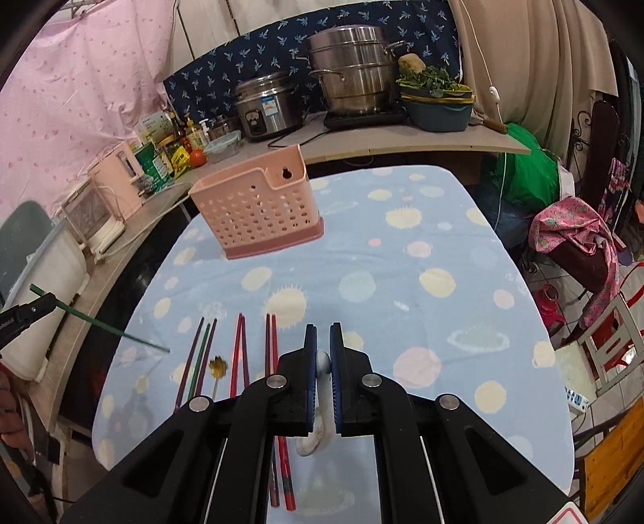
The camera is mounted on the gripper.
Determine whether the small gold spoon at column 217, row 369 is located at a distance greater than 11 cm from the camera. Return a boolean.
true

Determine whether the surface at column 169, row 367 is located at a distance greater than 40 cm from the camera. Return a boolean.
false

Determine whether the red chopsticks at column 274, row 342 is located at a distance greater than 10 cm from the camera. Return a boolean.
true

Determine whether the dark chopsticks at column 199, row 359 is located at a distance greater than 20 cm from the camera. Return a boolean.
true

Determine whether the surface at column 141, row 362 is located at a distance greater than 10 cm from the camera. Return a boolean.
true

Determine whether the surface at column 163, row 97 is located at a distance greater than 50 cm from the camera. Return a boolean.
true

